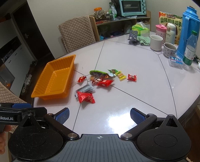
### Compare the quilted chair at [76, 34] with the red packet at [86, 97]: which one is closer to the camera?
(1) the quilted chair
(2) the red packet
2

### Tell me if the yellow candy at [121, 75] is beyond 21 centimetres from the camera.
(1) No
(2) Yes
2

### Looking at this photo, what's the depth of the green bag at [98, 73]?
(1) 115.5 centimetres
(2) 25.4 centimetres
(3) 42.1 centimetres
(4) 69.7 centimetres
3

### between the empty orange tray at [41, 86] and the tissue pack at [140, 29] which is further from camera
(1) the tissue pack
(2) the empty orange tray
1

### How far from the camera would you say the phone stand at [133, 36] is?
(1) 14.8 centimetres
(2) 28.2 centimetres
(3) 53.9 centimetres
3

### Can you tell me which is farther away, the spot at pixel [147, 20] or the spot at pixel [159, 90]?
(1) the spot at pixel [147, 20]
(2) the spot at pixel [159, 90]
1

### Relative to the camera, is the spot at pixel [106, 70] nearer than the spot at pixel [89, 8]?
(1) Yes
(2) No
1

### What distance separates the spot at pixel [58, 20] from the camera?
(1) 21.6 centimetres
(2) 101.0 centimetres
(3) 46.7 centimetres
2

